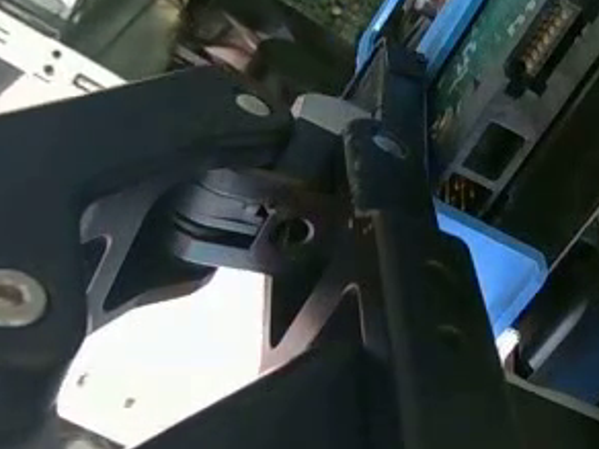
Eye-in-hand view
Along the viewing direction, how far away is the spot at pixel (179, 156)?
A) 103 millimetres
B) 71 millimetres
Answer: A)
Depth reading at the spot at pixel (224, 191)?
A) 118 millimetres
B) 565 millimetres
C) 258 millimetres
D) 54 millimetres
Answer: A)
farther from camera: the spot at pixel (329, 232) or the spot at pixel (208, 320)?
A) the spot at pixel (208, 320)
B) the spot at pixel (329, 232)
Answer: A)
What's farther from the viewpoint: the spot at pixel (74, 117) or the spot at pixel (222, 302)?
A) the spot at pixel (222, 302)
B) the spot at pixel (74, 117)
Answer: A)
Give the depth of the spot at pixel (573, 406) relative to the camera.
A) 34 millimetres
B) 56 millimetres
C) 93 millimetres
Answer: C)
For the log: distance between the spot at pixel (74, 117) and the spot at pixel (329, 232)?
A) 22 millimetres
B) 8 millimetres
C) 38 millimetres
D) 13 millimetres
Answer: C)
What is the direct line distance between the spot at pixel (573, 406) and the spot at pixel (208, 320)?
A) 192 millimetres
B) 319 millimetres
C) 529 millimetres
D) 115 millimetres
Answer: C)
